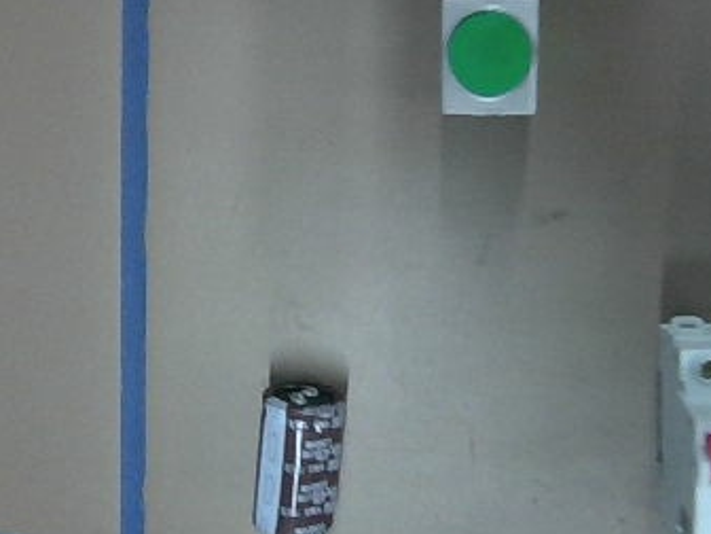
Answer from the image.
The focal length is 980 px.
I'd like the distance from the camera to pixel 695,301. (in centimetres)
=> approximately 37.2 cm
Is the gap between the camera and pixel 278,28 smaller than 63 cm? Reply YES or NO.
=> YES
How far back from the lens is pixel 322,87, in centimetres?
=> approximately 37.6 cm
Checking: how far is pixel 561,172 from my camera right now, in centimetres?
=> approximately 37.0 cm
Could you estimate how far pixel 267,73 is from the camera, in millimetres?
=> approximately 377 mm
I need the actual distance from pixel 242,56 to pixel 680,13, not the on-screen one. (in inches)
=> approximately 6.5 in
